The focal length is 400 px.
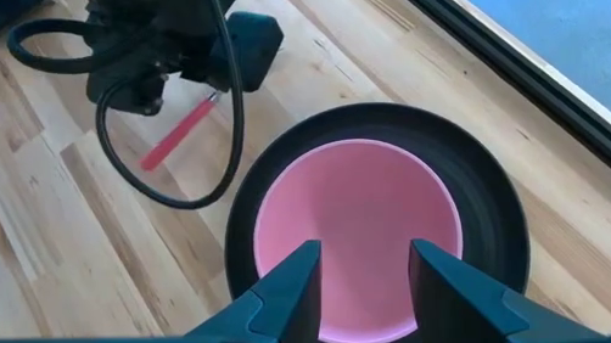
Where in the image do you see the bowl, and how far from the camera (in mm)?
[354,231], 346 mm

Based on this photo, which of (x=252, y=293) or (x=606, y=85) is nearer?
(x=252, y=293)

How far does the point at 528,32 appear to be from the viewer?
137.1cm

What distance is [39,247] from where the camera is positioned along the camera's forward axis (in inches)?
16.72

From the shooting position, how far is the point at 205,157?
0.425 m

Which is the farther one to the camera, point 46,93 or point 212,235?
point 46,93

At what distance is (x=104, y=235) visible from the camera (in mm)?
415

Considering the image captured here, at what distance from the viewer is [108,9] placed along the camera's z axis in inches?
11.99

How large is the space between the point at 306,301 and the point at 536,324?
0.040 m

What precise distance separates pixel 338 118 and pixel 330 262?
134 millimetres

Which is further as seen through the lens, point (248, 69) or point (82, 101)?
point (82, 101)

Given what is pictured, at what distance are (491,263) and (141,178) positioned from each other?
355 mm

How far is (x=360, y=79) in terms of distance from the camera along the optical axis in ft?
1.386

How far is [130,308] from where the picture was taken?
382 millimetres

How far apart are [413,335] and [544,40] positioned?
1.409 m

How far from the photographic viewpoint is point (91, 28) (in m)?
0.321

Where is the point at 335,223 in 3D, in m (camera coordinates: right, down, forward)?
(0.027, 0.046, 0.348)

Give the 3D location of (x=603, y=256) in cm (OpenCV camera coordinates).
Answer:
(25.6, 7.2, 31.7)
